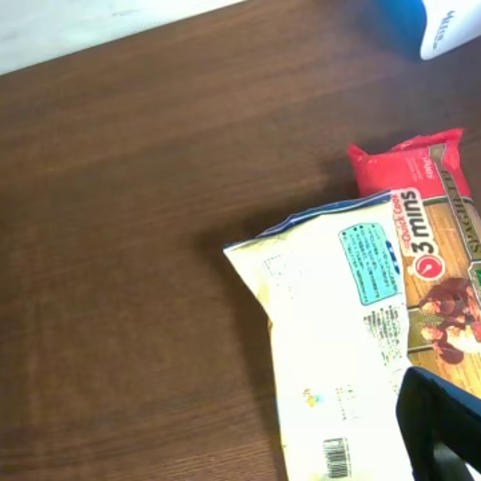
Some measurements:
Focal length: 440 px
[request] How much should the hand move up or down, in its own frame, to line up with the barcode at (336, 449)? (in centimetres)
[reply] 19.3cm down
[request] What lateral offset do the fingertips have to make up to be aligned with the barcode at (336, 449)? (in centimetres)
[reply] 10.5cm to the right
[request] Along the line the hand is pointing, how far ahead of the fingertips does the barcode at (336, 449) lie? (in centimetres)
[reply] about 13.8cm
